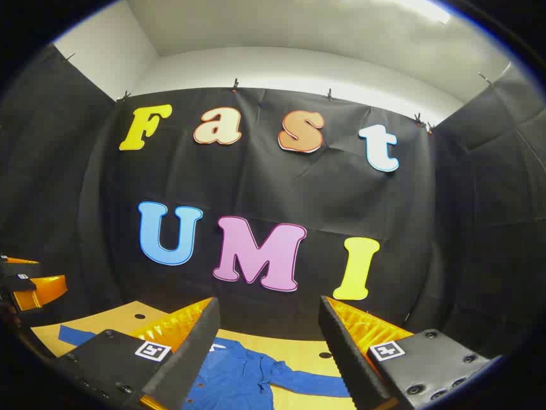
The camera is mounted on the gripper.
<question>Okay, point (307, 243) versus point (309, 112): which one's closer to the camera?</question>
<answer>point (307, 243)</answer>
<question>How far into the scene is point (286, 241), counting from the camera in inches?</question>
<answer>~31.4 inches</answer>
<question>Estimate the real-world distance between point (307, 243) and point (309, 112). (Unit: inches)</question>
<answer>~27.9 inches</answer>
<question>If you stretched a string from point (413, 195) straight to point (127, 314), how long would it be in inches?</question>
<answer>~60.7 inches</answer>
